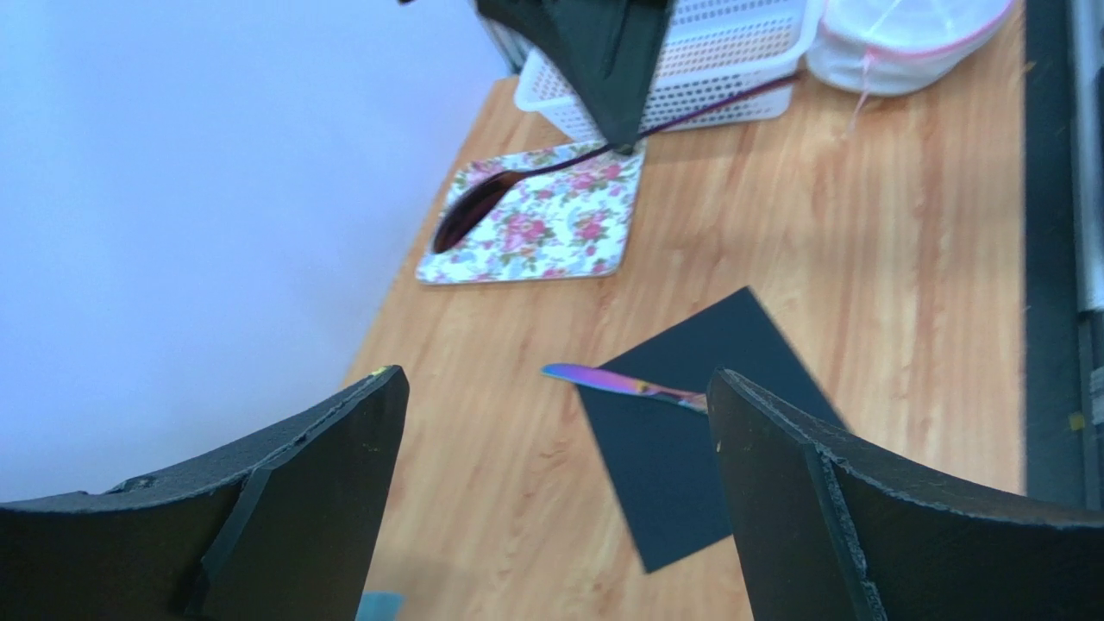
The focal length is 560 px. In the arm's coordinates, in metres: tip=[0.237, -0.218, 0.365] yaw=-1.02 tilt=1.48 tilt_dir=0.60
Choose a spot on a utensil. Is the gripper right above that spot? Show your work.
Utensil: at (596, 378)
Where the gripper would land: (781, 584)
Gap right in the picture ~ -0.140 m
Gap up in the picture ~ 0.201 m
Picture right, in the arm's axes = (cos(yaw), sin(yaw)) = (cos(-1.02), sin(-1.02)) = (0.523, -0.852)
Picture up, in the arm's axes = (-sin(yaw), cos(yaw)) = (0.852, 0.523)
Move = gap right * picture right + gap up * picture up = -0.140 * (0.523, -0.852) + 0.201 * (0.852, 0.523) = (0.098, 0.224) m
Goal = tip + move = (0.237, -0.218) + (0.098, 0.224) = (0.335, 0.006) m
Length of the move = sqrt(0.098**2 + 0.224**2) = 0.244 m
Lined up (within 0.02 m)? 0.244 >= 0.02, so no
